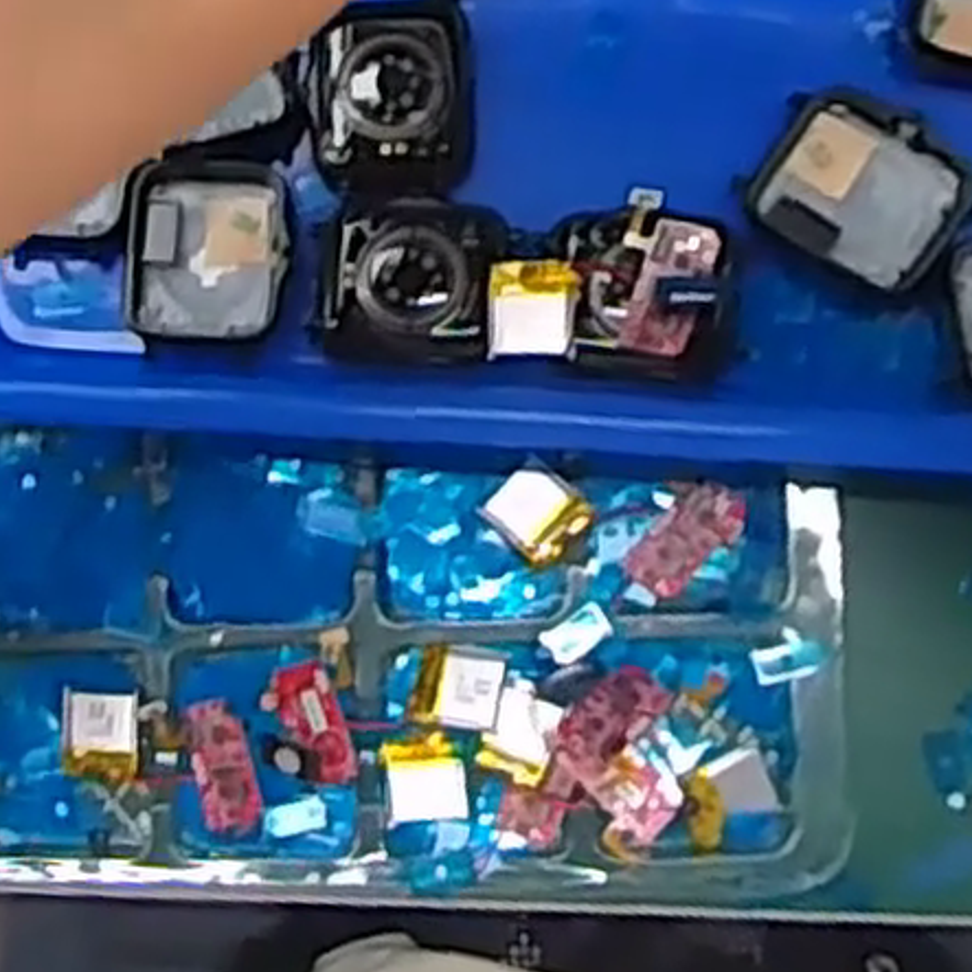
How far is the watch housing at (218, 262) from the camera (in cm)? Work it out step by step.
Edge pixels: (209, 160), (209, 343)
Real size ≈ 4.2 cm
Size in pixels = 343 − 160 = 183 px
Focal length ≈ 1560 px
Distance from the camera = focal length × real size / size in pixels = 1560 × 4.2 / 183 = 35.8 cm
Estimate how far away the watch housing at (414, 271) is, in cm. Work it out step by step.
Edge pixels: (327, 244), (508, 244)
Real size ≈ 4.1 cm
Size in pixels = 508 − 327 = 181 px
Distance from the camera = focal length × real size / size in pixels = 1560 × 4.1 / 181 = 35.3 cm
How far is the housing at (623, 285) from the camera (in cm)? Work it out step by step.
Edge pixels: (485, 289), (729, 289)
Real size ≈ 5.4 cm
Size in pixels = 729 − 485 = 244 px
Distance from the camera = focal length × real size / size in pixels = 1560 × 5.4 / 244 = 34.5 cm
